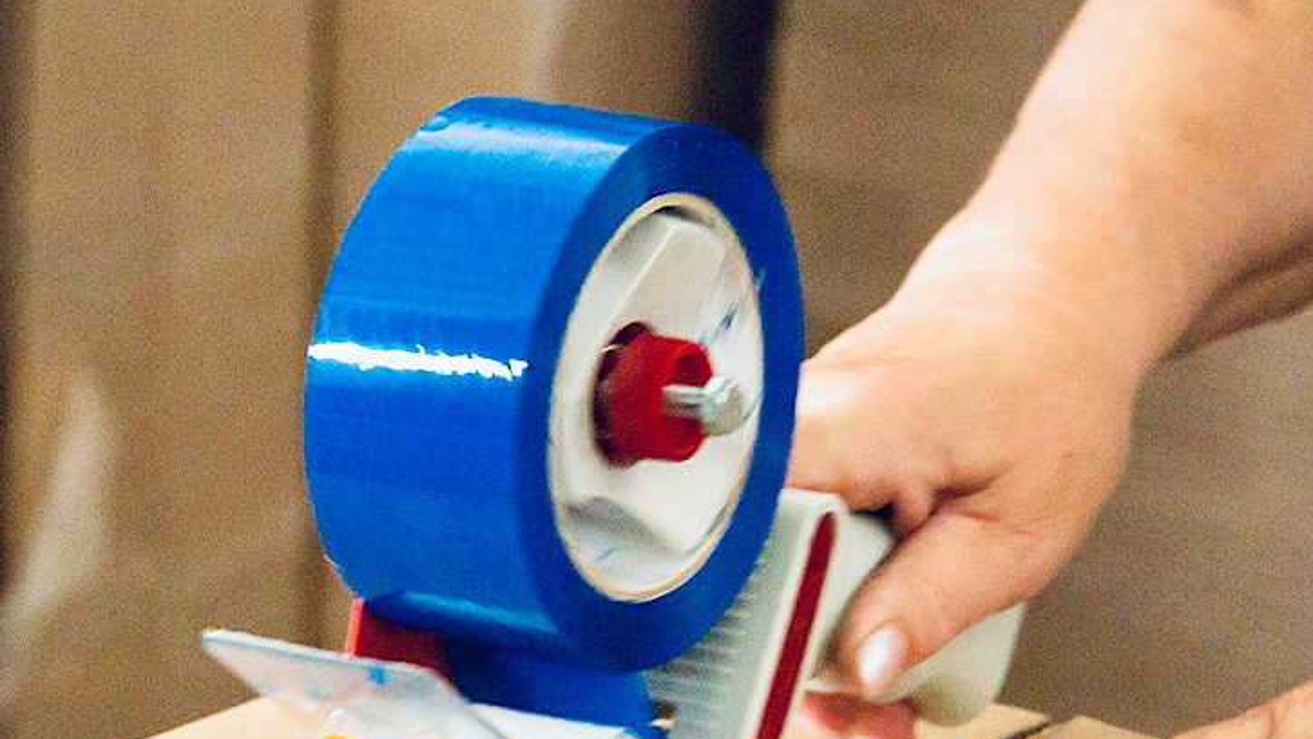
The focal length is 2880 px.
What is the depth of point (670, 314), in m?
0.681
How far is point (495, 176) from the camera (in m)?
0.643
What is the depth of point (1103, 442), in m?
0.891
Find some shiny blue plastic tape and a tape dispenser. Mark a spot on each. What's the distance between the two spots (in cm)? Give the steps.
Shiny blue plastic tape: at (495, 359), depth: about 62.4 cm
Tape dispenser: at (565, 533), depth: about 65.2 cm
Offset across the image: about 4.0 cm
Depth offset = 65.2 - 62.4 = 2.8 cm
Straight-line distance = sqrt(offset across the image^2 + depth offset^2) = sqrt(4.0^2 + 2.8^2) = 4.9 cm
